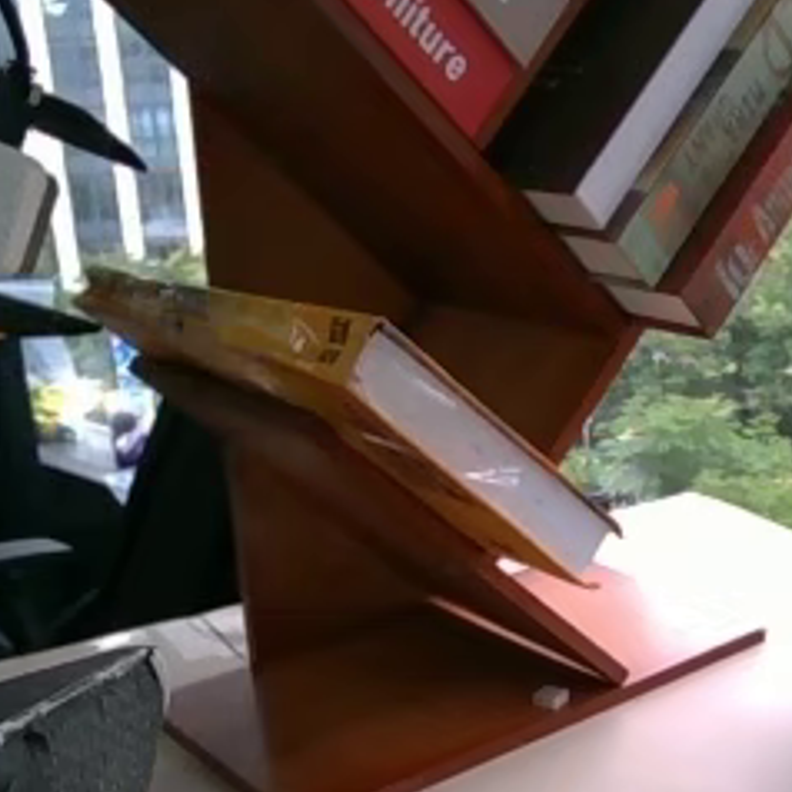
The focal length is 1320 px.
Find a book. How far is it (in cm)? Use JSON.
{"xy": [347, 391], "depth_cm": 43.0}
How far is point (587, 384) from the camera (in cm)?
55.9
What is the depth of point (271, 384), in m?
0.49
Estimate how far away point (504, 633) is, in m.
0.67
